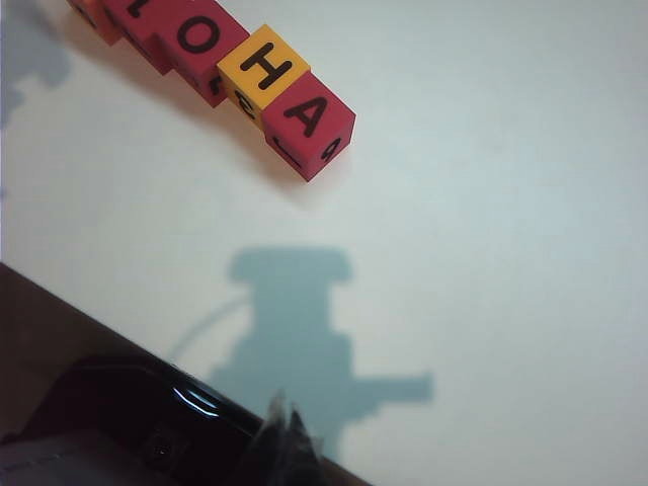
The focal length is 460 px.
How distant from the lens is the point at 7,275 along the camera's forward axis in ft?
1.216

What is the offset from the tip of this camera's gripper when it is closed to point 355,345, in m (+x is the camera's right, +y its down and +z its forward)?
(0.029, 0.043, 0.258)

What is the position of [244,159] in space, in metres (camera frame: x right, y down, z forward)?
(-0.070, -0.068, 0.380)

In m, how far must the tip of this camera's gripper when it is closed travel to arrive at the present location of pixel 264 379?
0.262

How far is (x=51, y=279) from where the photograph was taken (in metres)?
0.353

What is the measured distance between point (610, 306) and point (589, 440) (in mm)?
105

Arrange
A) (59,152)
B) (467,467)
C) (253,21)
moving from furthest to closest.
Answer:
1. (253,21)
2. (59,152)
3. (467,467)

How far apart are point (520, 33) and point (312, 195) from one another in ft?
0.792

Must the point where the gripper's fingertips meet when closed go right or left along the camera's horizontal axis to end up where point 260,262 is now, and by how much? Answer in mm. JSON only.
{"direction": "left", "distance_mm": 46}

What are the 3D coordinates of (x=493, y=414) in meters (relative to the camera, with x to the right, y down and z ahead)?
(0.123, 0.130, 0.349)

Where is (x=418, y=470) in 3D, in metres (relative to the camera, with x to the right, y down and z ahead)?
(0.065, 0.167, 0.338)

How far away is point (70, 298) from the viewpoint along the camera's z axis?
0.351 meters

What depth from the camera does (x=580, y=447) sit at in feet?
1.137

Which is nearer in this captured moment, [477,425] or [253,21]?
[477,425]

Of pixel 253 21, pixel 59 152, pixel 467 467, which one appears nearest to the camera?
pixel 467 467

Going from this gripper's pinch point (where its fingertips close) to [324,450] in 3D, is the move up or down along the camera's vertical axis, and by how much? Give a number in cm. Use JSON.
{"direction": "down", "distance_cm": 11.5}

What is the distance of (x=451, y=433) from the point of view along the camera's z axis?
1.129 feet

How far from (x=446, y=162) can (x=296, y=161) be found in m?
0.128

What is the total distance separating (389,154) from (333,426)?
22.0 cm

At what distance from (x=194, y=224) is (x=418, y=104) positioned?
21.3 centimetres

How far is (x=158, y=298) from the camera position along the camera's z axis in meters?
0.354

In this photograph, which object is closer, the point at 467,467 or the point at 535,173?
the point at 467,467

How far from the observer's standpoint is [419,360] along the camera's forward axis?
1.161 feet

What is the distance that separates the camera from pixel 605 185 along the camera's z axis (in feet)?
1.281

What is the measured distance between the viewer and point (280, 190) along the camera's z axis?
0.376 meters

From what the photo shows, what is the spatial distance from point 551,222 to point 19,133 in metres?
0.441

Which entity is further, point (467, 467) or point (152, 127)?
point (152, 127)
